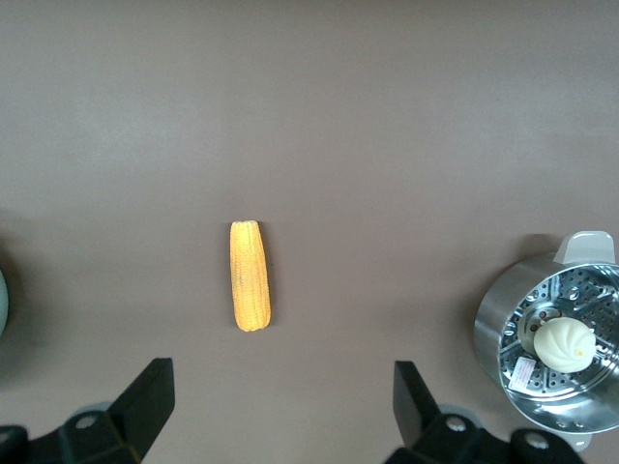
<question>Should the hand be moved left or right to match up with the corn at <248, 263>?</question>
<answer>left</answer>
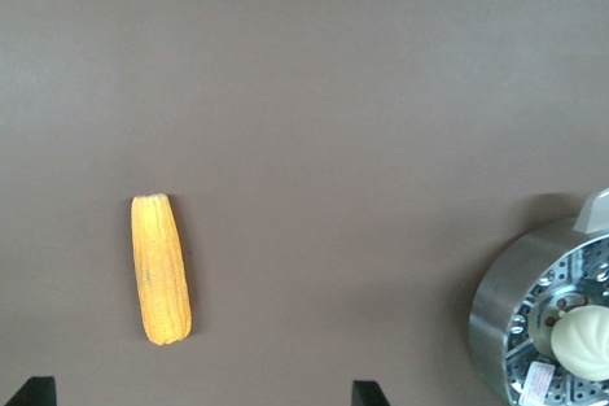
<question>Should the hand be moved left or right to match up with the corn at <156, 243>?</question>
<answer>left</answer>
